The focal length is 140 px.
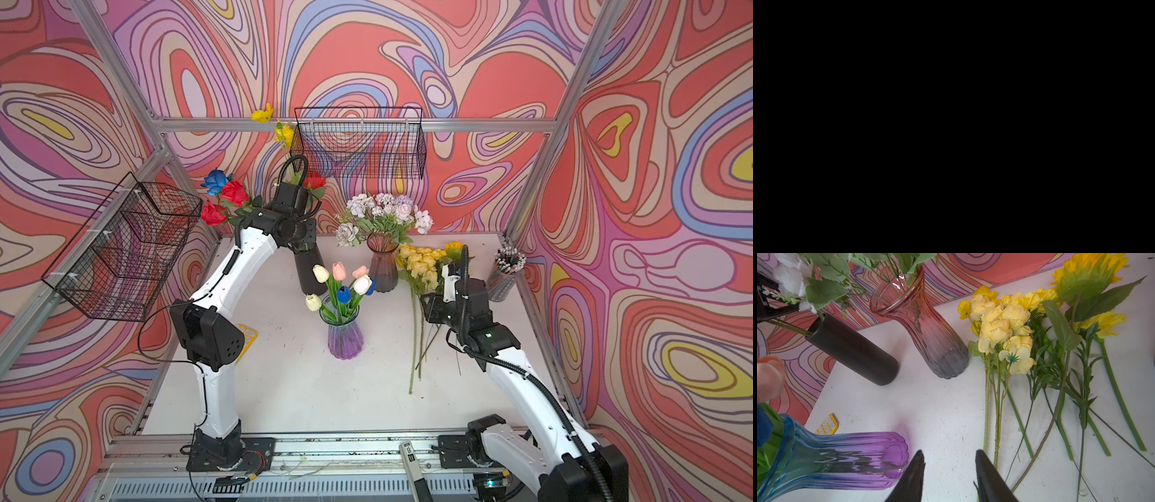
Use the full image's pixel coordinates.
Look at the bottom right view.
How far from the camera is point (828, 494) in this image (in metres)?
0.364

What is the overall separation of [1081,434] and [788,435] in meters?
0.396

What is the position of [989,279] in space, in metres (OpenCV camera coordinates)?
(0.105, -0.294, 0.457)

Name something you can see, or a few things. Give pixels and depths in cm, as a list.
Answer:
- sunflower (1090, 275): 22.2 cm

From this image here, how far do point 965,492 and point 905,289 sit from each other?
343 mm

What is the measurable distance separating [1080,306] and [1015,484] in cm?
29.0

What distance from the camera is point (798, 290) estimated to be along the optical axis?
0.169 metres

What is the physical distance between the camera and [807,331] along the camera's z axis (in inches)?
11.96

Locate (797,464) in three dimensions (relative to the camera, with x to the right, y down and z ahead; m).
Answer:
(-0.186, 0.095, 0.154)

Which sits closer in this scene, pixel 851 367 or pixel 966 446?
pixel 966 446

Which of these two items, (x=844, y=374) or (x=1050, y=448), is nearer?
(x=1050, y=448)

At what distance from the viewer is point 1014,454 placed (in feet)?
0.822

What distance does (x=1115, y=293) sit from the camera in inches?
8.36

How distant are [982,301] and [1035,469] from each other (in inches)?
12.83

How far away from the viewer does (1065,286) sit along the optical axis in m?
0.249

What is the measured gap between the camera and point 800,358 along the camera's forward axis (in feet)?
1.924

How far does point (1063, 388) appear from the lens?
0.773 ft

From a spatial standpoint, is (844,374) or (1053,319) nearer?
(1053,319)
